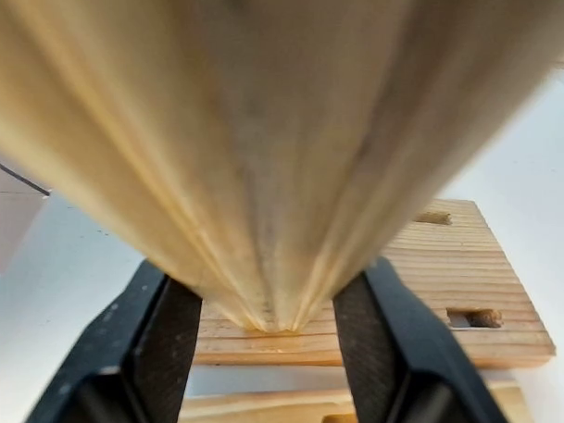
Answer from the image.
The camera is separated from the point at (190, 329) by 0.074 m.
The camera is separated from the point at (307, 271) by 0.065 m.
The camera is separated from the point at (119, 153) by 0.045 m.
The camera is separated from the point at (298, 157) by 0.045 m.
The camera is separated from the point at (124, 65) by 0.037 m.
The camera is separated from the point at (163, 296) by 0.063 m.
